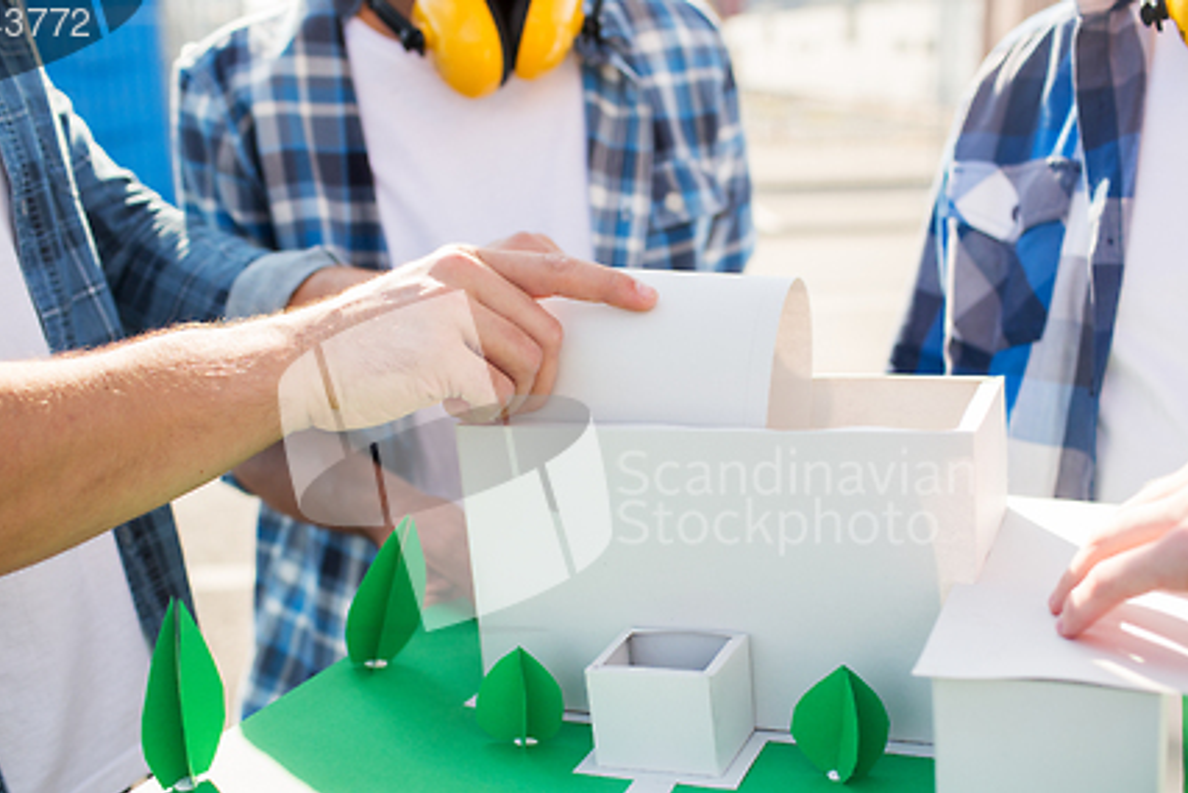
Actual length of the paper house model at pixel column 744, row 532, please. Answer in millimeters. About 241 millimeters, I think.
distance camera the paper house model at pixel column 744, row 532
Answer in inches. The paper house model at pixel column 744, row 532 sits about 27.0 inches away.
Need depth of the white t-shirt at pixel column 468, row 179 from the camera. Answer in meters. Close to 1.163 meters.
